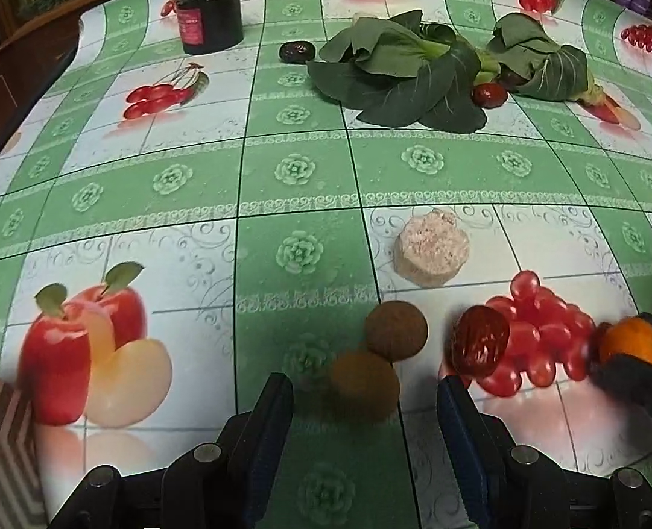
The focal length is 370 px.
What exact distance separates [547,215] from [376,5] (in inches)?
11.72

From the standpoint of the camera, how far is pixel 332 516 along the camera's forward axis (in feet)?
0.34

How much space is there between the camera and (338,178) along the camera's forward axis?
183 millimetres

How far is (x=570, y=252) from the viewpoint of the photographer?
0.522ft

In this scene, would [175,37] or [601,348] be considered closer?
[601,348]

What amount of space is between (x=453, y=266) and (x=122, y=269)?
0.15 metres

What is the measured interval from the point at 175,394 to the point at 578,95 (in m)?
0.34

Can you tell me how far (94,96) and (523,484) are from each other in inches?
14.58

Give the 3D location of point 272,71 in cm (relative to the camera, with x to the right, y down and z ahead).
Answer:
(-4.3, -14.5, 25.1)

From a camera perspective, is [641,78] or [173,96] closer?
[173,96]

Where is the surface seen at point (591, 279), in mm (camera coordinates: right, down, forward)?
(131, 5, 150)

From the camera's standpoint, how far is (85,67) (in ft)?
0.99

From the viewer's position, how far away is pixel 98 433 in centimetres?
11.6

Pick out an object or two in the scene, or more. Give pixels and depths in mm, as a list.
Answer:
- red date (480, 340): 120 mm
- black jar (207, 11): 244 mm
- pale round cake (431, 247): 138 mm

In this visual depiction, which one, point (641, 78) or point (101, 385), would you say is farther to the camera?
point (641, 78)

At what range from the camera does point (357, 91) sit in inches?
8.44

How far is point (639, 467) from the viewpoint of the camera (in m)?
0.10

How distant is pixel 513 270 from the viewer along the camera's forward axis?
15.3 cm
